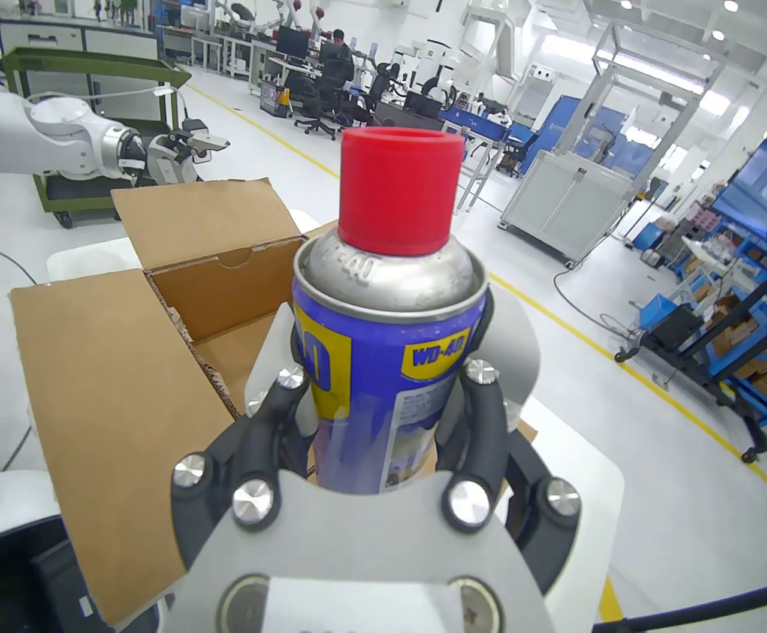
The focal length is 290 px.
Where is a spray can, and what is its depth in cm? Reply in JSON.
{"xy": [390, 295], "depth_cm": 7.7}
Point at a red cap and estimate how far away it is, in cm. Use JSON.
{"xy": [398, 174], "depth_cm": 6.9}
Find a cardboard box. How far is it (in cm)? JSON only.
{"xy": [129, 389], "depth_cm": 22.8}
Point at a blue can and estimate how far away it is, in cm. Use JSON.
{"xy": [382, 381], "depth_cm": 8.5}
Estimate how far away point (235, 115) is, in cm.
386.6
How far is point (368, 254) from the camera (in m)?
0.08
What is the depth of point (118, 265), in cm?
51.8
